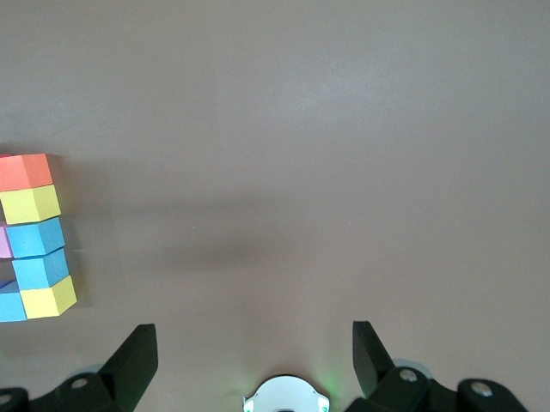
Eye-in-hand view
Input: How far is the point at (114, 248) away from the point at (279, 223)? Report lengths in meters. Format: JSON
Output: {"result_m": 0.341}
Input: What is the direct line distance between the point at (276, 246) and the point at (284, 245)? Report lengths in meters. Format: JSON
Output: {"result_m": 0.017}
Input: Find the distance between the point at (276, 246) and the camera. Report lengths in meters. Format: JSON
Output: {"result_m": 0.666}
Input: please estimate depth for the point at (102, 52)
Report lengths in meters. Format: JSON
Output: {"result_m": 0.596}
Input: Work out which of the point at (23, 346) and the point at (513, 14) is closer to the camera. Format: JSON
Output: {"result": "point at (513, 14)"}
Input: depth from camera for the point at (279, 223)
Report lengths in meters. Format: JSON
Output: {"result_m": 0.656}
